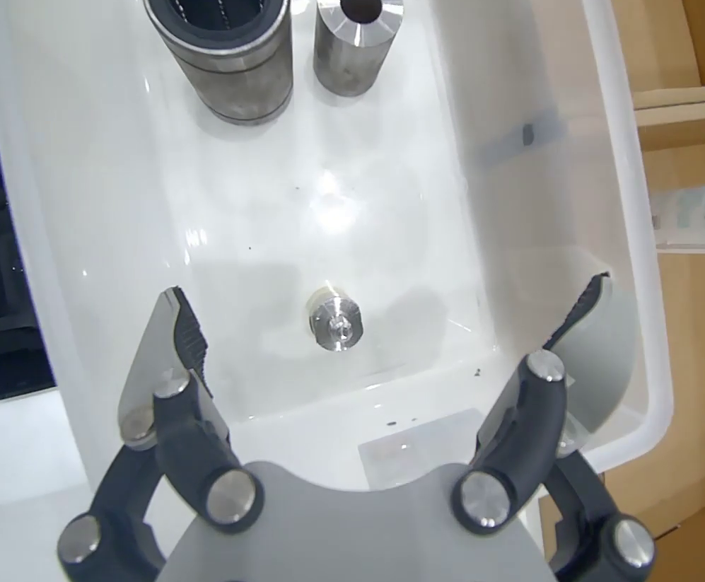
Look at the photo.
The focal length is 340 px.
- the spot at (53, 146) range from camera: 0.117 metres
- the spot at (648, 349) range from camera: 0.118 metres
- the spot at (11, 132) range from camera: 0.096 metres
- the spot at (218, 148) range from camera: 0.179 metres
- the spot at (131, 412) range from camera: 0.086 metres
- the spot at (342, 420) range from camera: 0.207 metres
